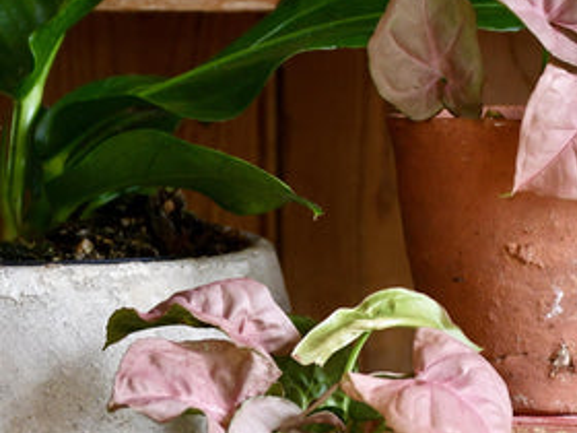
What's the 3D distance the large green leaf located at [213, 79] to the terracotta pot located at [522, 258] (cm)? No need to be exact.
14
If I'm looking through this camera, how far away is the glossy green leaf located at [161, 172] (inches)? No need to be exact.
32
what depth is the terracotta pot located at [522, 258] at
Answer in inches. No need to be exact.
32
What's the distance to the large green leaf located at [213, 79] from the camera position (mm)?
848
